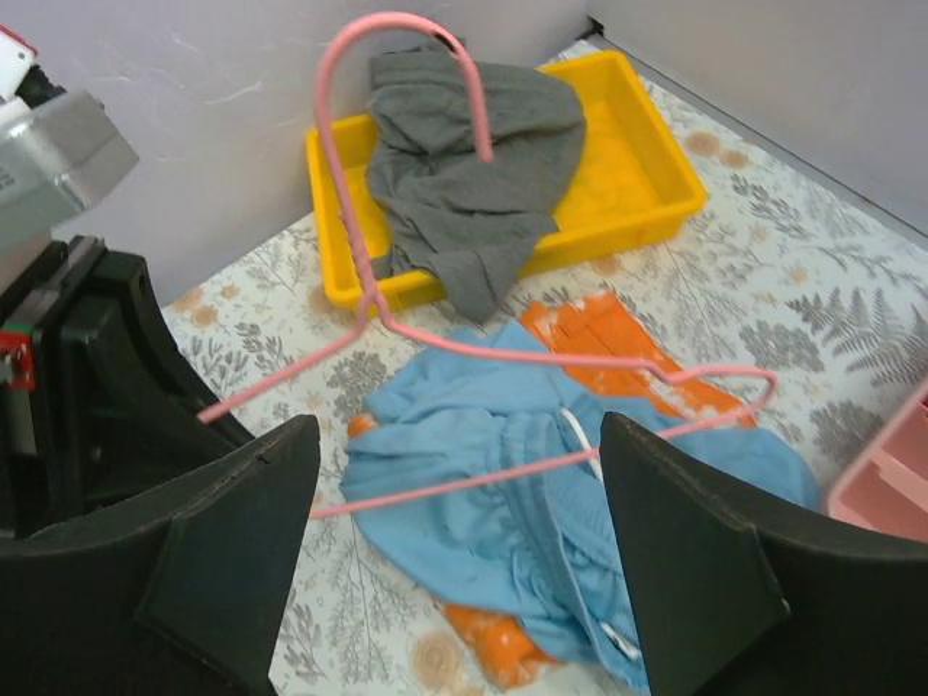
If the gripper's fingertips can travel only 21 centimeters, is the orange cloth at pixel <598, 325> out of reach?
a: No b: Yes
b
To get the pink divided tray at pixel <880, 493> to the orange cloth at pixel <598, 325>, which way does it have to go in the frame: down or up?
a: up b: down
a
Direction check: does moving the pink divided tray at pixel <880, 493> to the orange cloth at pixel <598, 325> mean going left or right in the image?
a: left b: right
a
